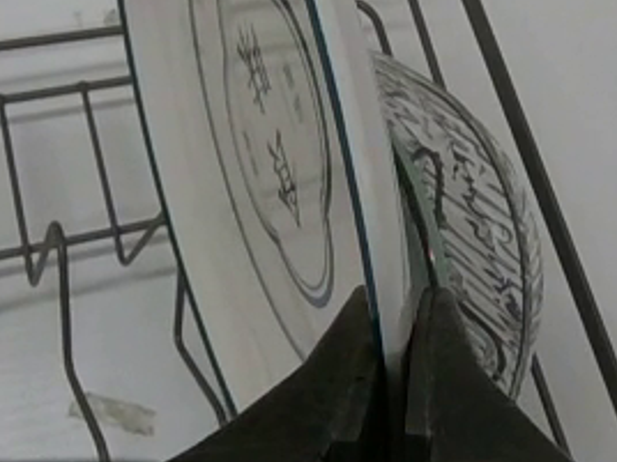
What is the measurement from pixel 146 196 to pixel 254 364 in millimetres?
156

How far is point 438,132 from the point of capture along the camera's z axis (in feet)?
0.782

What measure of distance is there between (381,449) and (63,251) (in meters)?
0.288

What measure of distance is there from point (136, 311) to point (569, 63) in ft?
0.751

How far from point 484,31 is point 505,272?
96 mm

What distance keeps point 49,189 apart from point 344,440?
0.305 meters

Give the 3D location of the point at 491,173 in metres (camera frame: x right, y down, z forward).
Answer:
(0.048, -0.015, 0.234)

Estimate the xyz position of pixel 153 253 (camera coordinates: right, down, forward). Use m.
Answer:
(-0.059, 0.009, 0.366)

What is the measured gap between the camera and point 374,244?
11.7 centimetres

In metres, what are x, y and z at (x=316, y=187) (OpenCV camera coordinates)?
(0.002, -0.008, 0.175)

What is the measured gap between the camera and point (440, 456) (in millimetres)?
80

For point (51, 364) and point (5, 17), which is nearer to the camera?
point (51, 364)

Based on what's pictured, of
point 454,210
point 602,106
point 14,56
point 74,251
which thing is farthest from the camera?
point 602,106

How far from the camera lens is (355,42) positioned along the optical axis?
11.8cm

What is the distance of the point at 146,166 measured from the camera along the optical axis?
376 mm

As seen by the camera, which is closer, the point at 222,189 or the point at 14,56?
the point at 222,189

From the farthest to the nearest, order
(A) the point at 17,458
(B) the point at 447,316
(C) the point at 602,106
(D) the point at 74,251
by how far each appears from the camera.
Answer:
(C) the point at 602,106 → (D) the point at 74,251 → (A) the point at 17,458 → (B) the point at 447,316

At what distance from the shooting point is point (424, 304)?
13.2cm

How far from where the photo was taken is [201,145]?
0.235 metres

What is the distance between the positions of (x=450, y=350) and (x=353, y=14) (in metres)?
0.046

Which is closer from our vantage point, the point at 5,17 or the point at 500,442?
the point at 500,442

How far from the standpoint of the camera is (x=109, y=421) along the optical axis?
13.52 inches

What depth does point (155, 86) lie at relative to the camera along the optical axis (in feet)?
0.813
